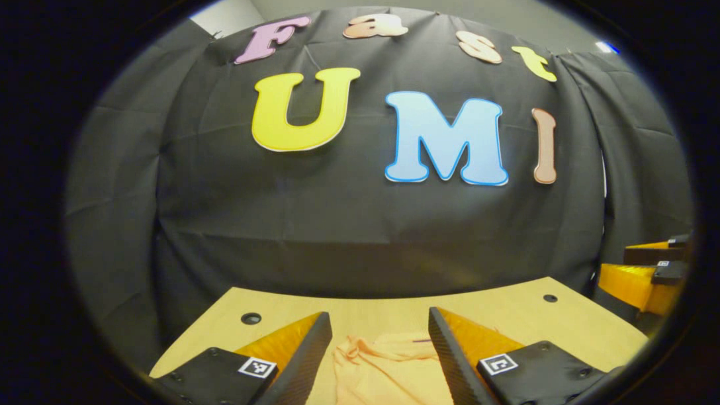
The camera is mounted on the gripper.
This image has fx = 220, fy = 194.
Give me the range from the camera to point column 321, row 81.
57.7 centimetres
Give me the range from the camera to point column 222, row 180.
56.8 centimetres
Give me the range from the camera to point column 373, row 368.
26.1 centimetres
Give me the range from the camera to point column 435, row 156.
55.2 centimetres
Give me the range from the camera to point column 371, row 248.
56.2 centimetres
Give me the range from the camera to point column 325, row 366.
27.0 centimetres
